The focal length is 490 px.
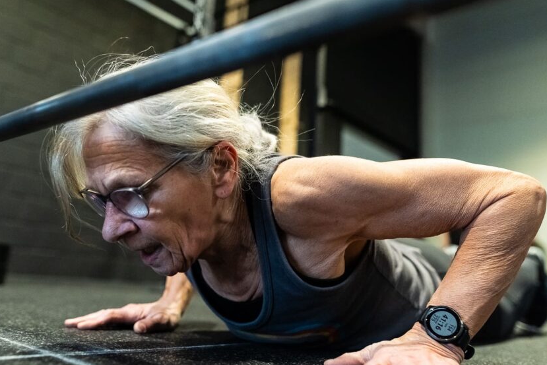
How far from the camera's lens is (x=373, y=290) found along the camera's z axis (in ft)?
3.55

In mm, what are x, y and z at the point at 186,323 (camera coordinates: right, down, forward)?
(-270, 434, 1513)

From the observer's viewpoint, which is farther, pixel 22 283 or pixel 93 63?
pixel 93 63

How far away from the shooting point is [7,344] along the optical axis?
32.9 inches

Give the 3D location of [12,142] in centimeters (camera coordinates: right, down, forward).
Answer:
(-160, -25, 295)

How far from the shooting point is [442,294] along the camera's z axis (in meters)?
0.84

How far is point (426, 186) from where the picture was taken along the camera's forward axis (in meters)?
0.86

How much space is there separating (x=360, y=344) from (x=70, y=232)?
2.39 ft

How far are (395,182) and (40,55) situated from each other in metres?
2.96

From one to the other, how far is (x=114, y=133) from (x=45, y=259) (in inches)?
102

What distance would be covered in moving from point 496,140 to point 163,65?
226 inches

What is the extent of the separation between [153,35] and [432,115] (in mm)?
3959

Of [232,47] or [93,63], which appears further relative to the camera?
[93,63]

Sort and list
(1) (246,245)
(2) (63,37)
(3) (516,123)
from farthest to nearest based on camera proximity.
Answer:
1. (3) (516,123)
2. (2) (63,37)
3. (1) (246,245)

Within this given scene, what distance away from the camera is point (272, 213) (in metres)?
0.92

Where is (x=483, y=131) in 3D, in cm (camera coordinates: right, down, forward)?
(245, -59, 572)

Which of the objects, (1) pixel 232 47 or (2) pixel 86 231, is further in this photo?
(2) pixel 86 231

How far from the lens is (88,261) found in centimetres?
336

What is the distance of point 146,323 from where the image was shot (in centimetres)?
118

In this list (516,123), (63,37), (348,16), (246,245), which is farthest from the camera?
(516,123)

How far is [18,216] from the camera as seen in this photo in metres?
2.98

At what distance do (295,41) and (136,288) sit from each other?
301cm

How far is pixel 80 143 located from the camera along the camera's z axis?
95 cm
